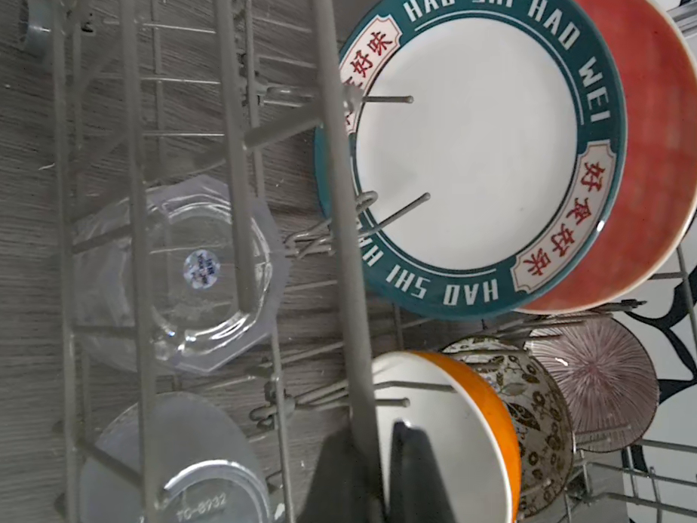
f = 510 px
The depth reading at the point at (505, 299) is 30 cm.
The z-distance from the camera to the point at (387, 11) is 30 cm.
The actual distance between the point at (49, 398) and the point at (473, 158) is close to 27 cm.
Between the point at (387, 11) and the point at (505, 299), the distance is 18 cm.
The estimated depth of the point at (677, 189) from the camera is 27 cm.
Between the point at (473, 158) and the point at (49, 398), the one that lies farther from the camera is the point at (473, 158).
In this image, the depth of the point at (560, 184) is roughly 29 cm.
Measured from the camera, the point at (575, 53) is 28 cm away.
